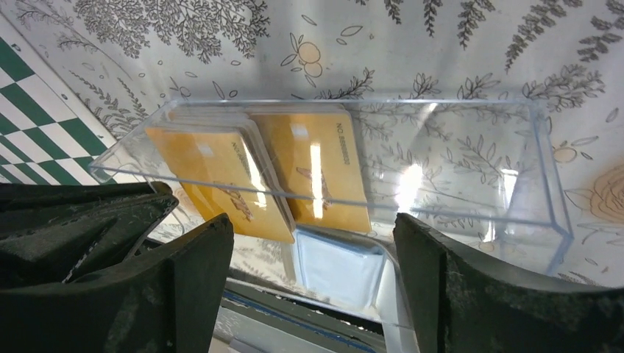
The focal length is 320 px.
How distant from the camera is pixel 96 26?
173 millimetres

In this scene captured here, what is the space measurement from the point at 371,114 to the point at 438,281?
0.08 meters

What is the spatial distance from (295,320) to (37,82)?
14.07 inches

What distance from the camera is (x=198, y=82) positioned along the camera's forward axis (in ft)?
0.58

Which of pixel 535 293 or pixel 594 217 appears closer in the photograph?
pixel 535 293

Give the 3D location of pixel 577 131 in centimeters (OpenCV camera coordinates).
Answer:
(10.2, -1.9, 12.2)

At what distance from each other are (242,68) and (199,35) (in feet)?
0.08

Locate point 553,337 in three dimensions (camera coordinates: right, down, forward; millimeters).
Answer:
(41, 27, 54)

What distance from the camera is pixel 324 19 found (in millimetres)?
127

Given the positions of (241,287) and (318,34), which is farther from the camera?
(241,287)

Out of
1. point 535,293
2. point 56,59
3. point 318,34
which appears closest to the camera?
point 535,293

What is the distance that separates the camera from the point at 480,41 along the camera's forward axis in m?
0.11

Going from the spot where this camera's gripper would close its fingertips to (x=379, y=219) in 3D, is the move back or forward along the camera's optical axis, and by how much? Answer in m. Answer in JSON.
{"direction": "forward", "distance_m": 0.055}

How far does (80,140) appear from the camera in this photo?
272 millimetres

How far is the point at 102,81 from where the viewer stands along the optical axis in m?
0.20

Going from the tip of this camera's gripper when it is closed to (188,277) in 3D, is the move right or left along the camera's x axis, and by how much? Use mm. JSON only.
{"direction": "left", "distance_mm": 39}

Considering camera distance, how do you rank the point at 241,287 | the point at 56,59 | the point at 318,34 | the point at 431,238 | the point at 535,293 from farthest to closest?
the point at 241,287, the point at 56,59, the point at 318,34, the point at 431,238, the point at 535,293

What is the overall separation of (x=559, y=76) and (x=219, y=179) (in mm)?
160

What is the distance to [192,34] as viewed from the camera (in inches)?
6.09

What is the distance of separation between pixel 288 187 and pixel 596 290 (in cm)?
15.4

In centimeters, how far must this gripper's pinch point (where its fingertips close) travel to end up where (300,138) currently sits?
4.1

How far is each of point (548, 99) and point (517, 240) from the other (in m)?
0.09

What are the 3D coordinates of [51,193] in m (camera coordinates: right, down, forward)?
(-0.135, 0.007, 0.162)

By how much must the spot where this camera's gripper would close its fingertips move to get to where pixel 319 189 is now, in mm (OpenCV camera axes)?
(3, -13, 31)

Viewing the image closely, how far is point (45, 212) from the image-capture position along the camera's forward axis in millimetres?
152

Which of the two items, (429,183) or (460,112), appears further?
(429,183)

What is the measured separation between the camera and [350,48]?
13.1 cm
